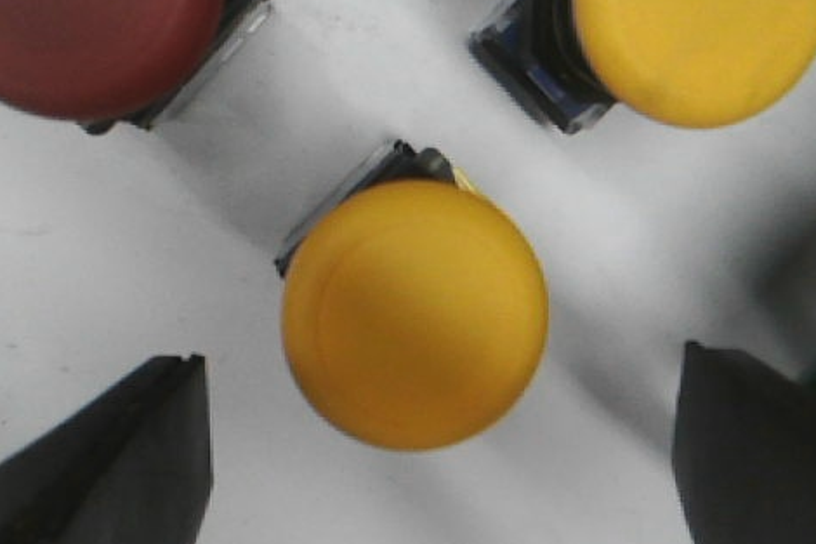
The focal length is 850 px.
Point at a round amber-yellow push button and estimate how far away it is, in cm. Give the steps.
Pixel: (415, 315)
Endpoints: (314, 408), (505, 216)
Span in pixels = sqrt((505 - 314)^2 + (408 - 216)^2) = 271 px
Actual span: about 3.8 cm
Distance from the camera = focal length * actual span / span in pixels = 850 * 3.8 / 271 = 11.9 cm
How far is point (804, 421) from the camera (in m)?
0.092
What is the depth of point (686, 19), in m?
0.120
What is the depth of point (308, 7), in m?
0.184
